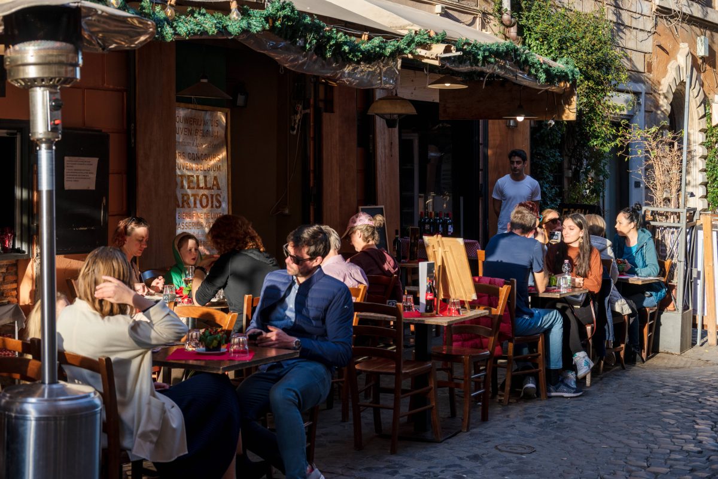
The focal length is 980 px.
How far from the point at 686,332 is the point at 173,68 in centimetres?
573

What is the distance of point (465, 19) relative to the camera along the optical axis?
13.3 m

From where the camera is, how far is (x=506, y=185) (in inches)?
472

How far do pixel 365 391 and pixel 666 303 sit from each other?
13.1 ft

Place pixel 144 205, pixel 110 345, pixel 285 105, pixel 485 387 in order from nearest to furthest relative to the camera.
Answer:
pixel 110 345 → pixel 485 387 → pixel 144 205 → pixel 285 105

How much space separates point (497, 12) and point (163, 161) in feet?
22.2

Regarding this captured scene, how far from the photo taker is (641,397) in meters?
7.69

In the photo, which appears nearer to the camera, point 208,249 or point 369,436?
point 369,436

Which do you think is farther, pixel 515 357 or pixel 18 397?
pixel 515 357

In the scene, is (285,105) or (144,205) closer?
(144,205)

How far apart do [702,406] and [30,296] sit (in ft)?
17.1

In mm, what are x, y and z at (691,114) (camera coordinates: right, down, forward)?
(6616, -2495, 19469)

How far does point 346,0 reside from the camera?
895cm

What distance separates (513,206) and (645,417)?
5073mm

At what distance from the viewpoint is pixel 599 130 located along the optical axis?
14.8m

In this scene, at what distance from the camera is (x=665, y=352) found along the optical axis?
9891 mm

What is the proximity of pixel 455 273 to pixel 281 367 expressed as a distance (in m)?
1.83

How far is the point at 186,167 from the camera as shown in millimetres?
9750

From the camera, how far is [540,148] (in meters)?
14.7

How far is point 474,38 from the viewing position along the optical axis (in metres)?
9.15

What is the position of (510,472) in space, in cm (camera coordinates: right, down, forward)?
(87, 133, 559)

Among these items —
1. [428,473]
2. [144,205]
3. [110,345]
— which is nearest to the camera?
[110,345]

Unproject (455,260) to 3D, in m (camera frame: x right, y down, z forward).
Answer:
(0.65, 0.14, 6.64)
